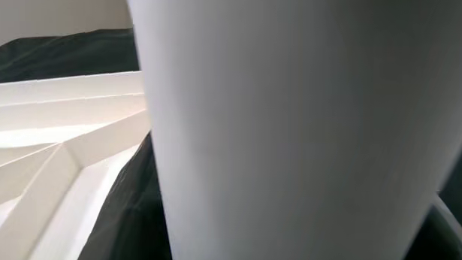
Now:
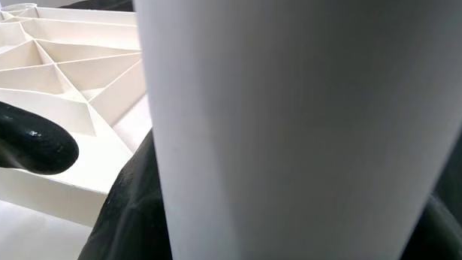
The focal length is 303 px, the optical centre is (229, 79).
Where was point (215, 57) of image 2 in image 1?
out of view
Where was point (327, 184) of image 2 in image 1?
out of view
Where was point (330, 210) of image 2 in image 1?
out of view
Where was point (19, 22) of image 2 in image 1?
out of view
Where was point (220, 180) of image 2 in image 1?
out of view
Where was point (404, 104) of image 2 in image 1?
out of view
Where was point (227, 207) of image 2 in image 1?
out of view
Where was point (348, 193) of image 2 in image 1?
out of view
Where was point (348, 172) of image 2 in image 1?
out of view
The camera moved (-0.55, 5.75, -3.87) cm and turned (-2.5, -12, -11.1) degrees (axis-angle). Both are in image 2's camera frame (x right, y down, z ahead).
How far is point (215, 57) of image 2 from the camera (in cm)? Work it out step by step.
Match in image 1: out of view, so can't triangulate
Depth ≈ 4.7 cm
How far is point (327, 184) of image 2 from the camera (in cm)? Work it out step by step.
Match in image 1: out of view, so can't triangulate
Depth ≈ 5.3 cm
